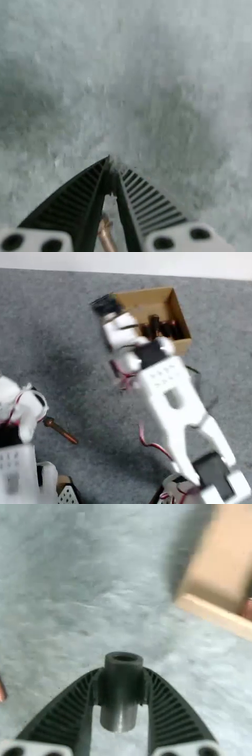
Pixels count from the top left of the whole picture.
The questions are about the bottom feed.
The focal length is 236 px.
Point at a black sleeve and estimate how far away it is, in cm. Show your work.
Pixel: (121, 701)
Endpoints: (96, 692), (145, 690)
Apparent size = sqrt((145 - 96)^2 + (692 - 690)^2) = 49 px
Real size ≈ 2.4 cm
Distance = focal length * real size / apparent size = 236 * 2.4 / 49 = 11.6 cm
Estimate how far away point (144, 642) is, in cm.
24.0
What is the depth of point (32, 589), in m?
0.237
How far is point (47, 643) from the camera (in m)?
0.238
